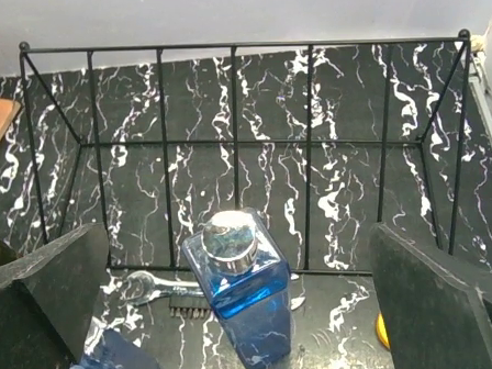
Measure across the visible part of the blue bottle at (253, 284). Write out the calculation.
Real span ≈ 5.8 cm
Opposite edges: (212, 308), (288, 265)
Span in the image = √((288 − 212)² + (308 − 265)²) = 87 px
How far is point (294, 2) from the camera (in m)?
0.721
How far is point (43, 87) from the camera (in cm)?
72.4
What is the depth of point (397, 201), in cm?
63.3
